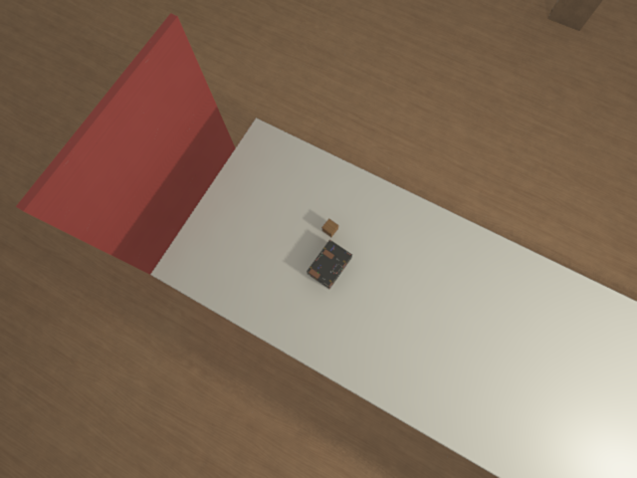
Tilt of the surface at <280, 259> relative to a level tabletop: 0°
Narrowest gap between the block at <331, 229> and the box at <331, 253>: 0.015 meters
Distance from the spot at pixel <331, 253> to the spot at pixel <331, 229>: 0.064 meters
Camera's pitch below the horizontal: 73°
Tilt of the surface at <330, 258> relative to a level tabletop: 0°
